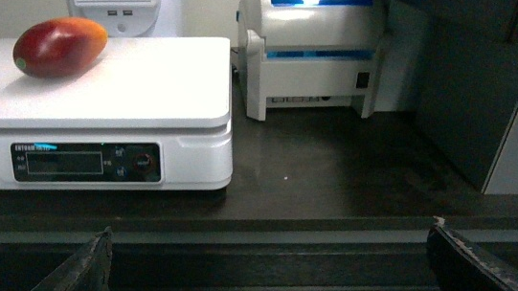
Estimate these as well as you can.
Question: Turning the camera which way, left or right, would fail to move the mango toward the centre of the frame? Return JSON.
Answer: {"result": "right"}

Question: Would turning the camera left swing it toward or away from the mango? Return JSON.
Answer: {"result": "toward"}

